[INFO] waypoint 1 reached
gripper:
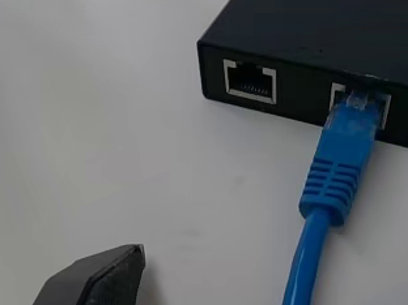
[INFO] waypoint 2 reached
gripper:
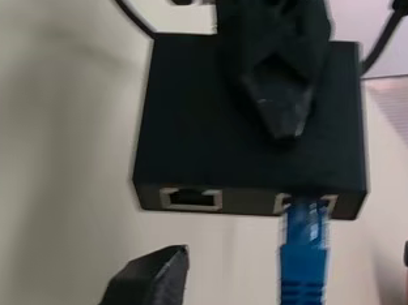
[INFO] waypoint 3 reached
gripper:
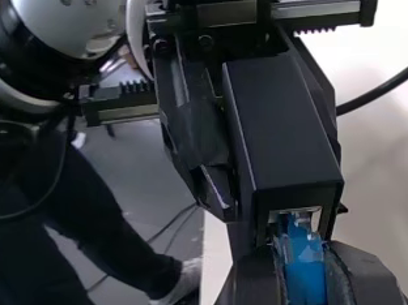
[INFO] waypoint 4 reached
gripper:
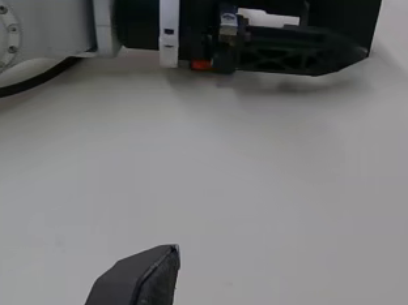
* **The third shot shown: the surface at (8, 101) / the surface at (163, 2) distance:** 0.153 m.
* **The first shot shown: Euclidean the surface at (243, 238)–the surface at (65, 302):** 0.051 m.
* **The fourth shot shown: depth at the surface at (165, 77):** 0.316 m.
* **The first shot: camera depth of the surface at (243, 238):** 0.114 m.
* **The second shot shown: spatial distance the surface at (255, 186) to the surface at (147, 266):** 0.029 m.
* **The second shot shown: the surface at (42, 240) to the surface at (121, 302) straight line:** 0.129 m.
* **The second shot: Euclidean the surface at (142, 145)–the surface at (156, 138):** 0.003 m.
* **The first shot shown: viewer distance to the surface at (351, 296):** 0.100 m.
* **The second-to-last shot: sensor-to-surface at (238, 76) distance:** 0.132 m.
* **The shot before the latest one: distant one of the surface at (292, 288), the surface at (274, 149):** The surface at (274, 149).
